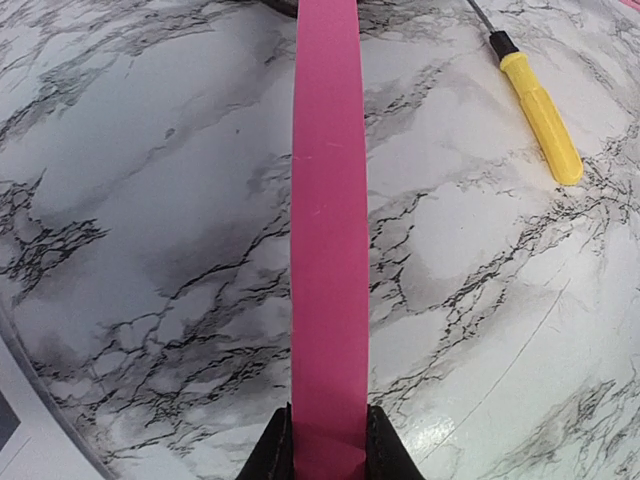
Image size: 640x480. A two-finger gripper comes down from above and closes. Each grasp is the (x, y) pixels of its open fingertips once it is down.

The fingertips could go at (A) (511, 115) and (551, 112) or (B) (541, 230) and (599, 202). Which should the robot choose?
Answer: A

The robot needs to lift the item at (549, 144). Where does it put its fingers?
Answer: [[500, 125], [563, 114]]

